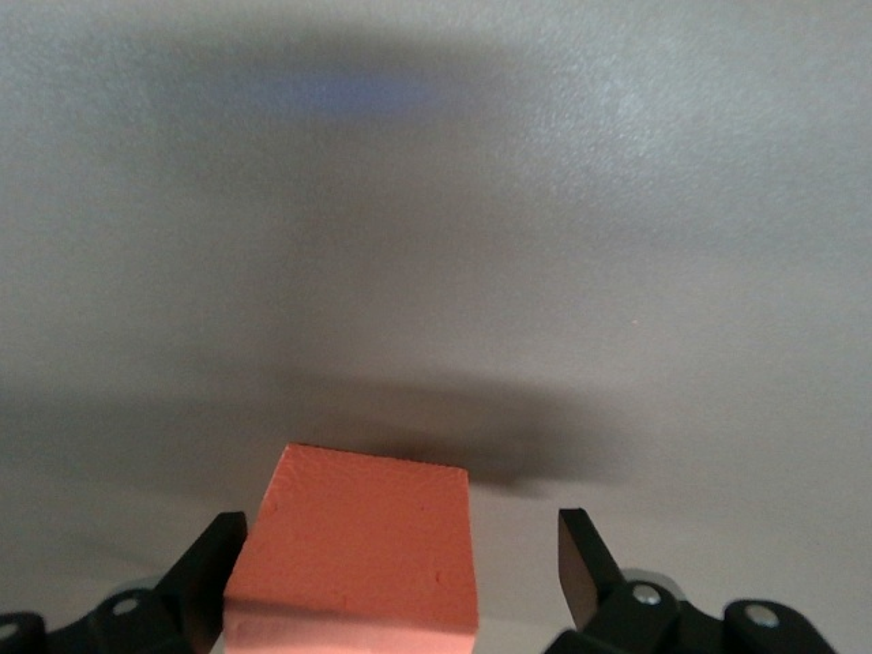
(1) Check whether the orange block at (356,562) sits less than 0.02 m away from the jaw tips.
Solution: No.
